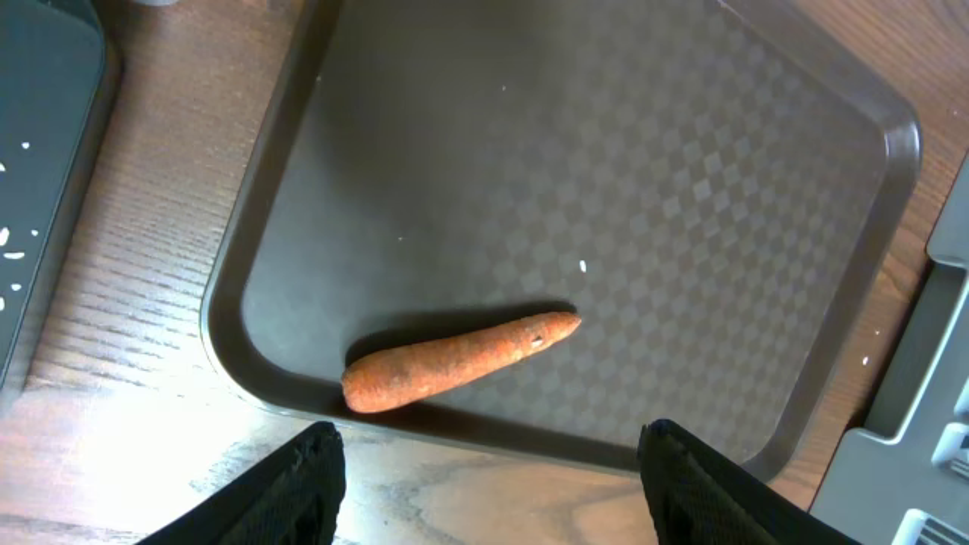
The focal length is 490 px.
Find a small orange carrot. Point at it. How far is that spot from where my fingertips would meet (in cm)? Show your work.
Where the fingertips would meet: pixel (483, 447), depth ≈ 9.5 cm
Small orange carrot: pixel (453, 361), depth ≈ 24.2 cm
Forward = object depth − fingertip depth = 24.2 − 9.5 = 14.7 cm
Right of the fingertips ≈ -1.6 cm
Down from the fingertips ≈ 0.9 cm
Straight-line distance = √(forward² + right² + down²) = √(14.7² + (-1.6)² + 0.9²) = 14.8 cm
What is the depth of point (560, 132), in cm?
26.2
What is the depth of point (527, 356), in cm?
28.4
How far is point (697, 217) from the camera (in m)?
0.31
